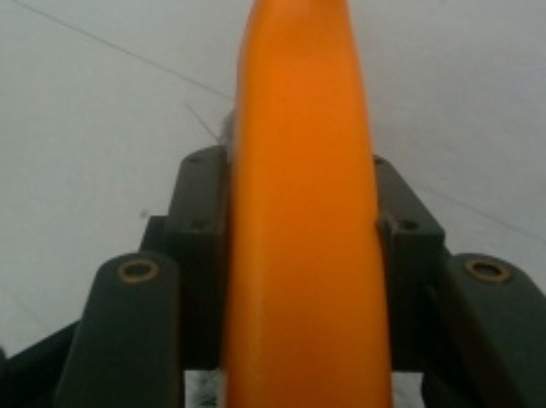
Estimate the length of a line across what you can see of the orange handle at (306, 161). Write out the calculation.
True size ≈ 2.3 cm
Edges: (233, 161), (371, 161)
Apparent size = 371 - 233 = 138 px
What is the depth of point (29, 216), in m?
0.175
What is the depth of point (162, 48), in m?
0.191
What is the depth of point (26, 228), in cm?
17.3
